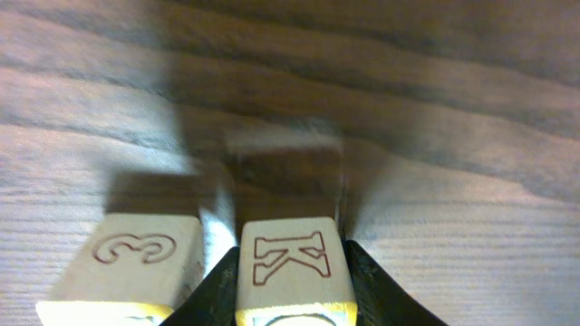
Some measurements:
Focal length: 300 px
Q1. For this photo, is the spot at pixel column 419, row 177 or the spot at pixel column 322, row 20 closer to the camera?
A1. spot at pixel column 322, row 20

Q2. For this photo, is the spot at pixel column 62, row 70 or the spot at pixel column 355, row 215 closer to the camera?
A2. spot at pixel column 62, row 70

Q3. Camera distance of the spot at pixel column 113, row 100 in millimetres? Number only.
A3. 72

